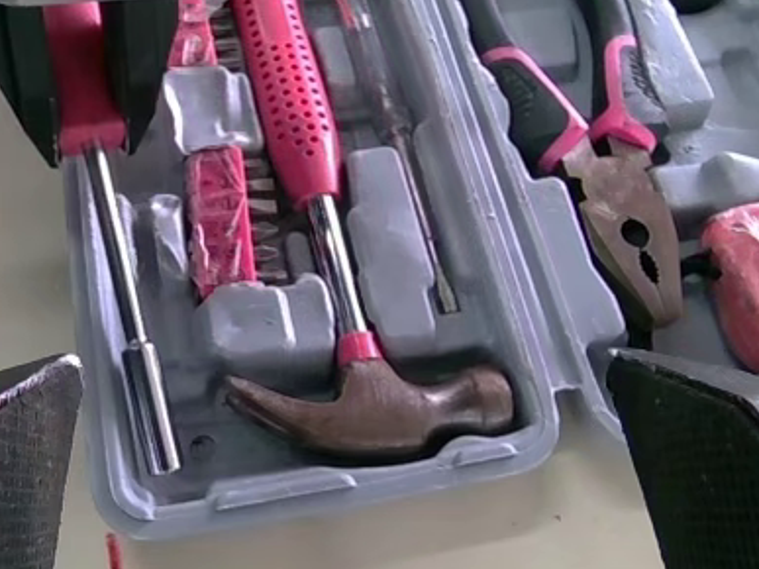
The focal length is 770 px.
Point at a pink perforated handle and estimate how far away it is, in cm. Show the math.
Position in the image: (297, 112)
Edges: (251, 83), (318, 67)
Apparent span = √((318 - 251)² + (83 - 67)²) = 69 px
Physical span ≈ 2.2 cm
Distance = focal length · physical span / apparent span = 770 · 2.2 / 69 = 24.6 cm
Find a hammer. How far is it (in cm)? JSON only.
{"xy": [383, 416], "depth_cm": 19.8}
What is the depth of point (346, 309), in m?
0.213
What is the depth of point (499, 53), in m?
0.247
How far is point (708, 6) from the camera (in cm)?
26.7
